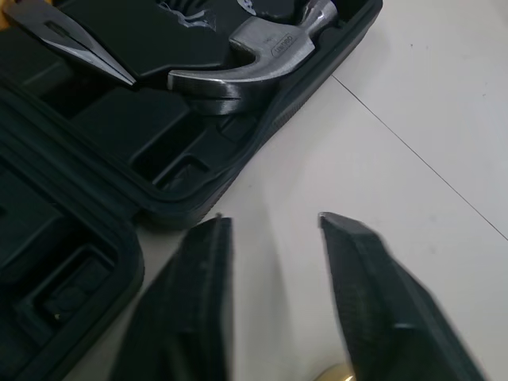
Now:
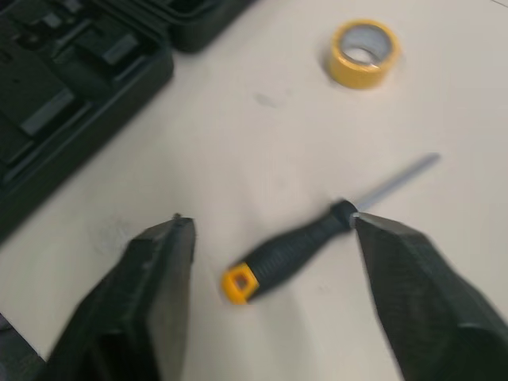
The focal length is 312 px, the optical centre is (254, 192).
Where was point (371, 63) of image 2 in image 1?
out of view
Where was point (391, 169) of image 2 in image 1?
out of view
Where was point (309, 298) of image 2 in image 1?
out of view
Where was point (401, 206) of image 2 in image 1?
out of view
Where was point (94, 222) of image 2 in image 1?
out of view
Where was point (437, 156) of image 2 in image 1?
out of view
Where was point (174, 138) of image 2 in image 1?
out of view
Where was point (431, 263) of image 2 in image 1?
on the gripper
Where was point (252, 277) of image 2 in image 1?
out of view
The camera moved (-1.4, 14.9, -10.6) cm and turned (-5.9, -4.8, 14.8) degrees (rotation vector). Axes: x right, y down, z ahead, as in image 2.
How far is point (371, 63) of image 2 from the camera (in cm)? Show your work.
In image 1: out of view, so can't triangulate
Estimated depth ~ 20.6 cm
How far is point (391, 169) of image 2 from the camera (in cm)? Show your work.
In image 1: out of view, so can't triangulate
Estimated depth ~ 19.7 cm
